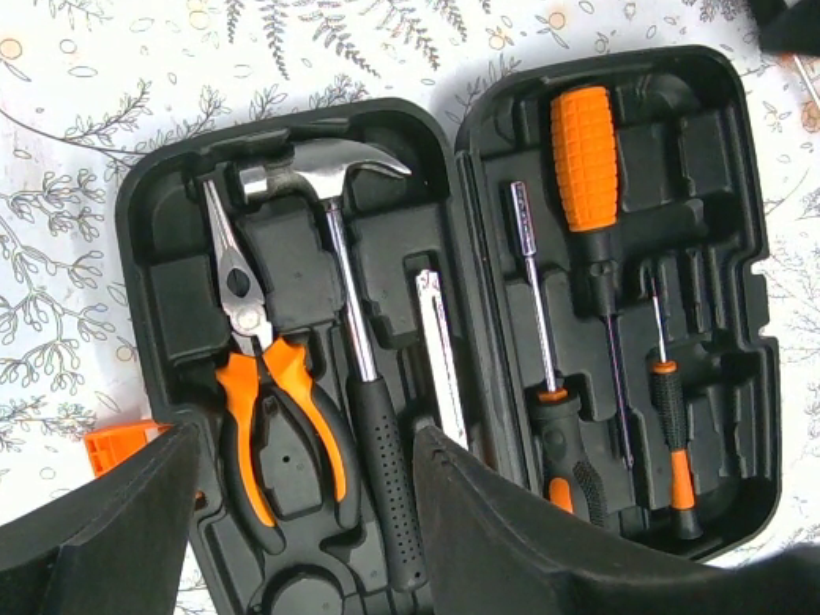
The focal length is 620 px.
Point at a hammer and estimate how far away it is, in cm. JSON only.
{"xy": [317, 167], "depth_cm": 25.4}
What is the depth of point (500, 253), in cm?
28.6
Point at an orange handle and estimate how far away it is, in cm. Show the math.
Position in the image: (584, 117)
Endpoints: (580, 89), (590, 229)
Apparent size = √((590 − 580)² + (229 − 89)²) = 140 px
Actual size ≈ 6.1 cm
Distance from the camera = focal length × actual size / apparent size = 620 × 6.1 / 140 = 27.0 cm
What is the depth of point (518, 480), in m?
0.29
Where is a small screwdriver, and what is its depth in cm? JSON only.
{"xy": [667, 388], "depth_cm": 30.3}
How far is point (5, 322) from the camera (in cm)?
26.0
